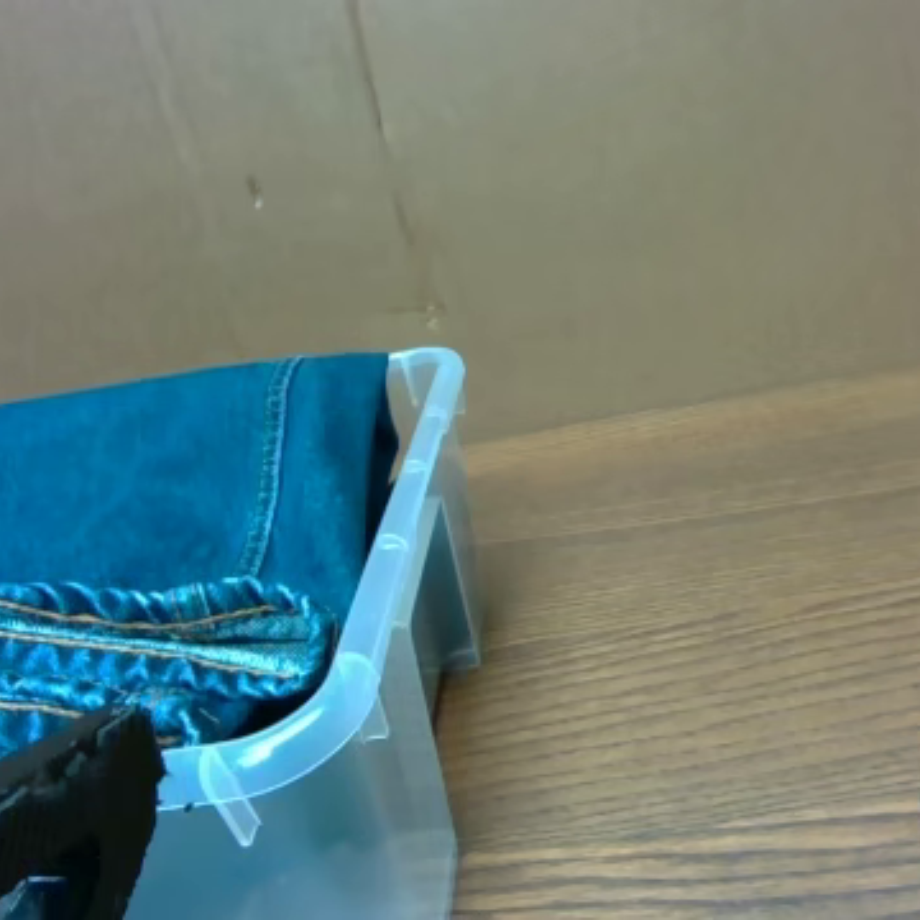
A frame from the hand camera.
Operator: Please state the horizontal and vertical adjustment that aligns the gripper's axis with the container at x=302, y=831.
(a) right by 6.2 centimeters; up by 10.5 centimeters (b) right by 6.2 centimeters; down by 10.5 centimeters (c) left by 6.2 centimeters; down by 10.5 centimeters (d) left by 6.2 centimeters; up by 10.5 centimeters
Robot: c
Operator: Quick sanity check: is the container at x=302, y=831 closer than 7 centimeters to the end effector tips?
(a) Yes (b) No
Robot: b
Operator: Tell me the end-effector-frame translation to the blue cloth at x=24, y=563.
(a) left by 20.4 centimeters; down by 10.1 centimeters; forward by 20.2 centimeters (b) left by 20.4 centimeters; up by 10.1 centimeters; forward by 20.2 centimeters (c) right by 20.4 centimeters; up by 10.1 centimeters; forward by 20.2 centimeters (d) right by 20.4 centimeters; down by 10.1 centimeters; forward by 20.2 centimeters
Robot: a
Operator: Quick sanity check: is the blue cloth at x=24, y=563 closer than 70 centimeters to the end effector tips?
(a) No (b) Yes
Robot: b
